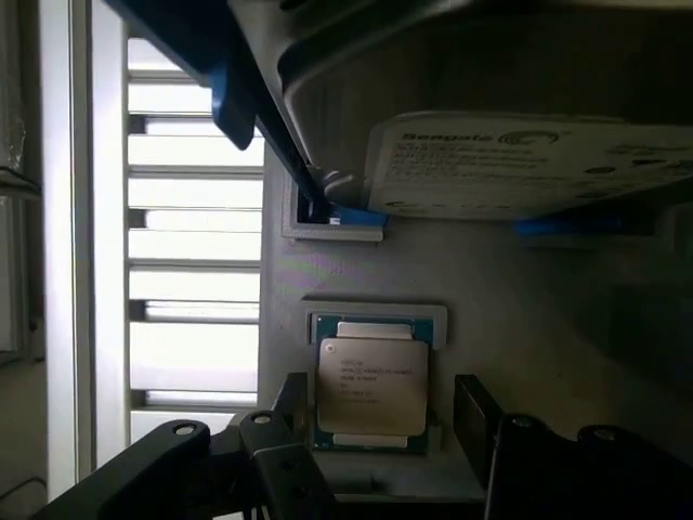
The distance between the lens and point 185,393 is 188 mm.
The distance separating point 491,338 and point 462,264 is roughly 32 mm.
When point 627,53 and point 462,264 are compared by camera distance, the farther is point 462,264.
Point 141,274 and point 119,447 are 78 mm apart.
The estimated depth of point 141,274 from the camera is 186 mm.
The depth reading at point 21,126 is 923 mm.
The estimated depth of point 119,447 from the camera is 188 mm.
